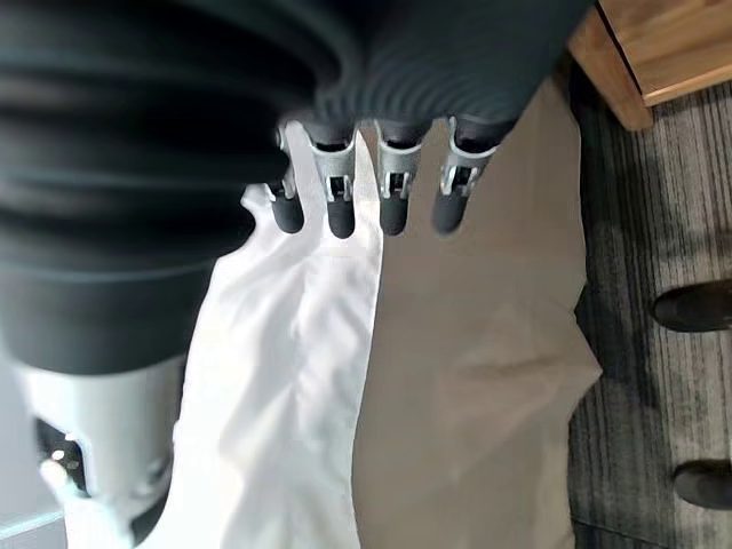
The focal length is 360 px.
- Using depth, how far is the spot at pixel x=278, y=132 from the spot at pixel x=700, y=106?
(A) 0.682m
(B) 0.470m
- A
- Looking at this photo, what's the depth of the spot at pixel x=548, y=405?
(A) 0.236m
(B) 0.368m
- B
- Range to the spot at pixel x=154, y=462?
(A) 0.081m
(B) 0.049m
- A
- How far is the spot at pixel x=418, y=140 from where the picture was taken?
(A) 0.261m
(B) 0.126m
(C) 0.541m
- B
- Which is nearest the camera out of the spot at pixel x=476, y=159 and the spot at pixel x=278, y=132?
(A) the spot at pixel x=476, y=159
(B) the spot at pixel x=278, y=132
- B
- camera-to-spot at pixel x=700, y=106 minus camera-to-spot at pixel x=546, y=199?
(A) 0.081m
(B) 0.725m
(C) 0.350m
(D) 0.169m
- A
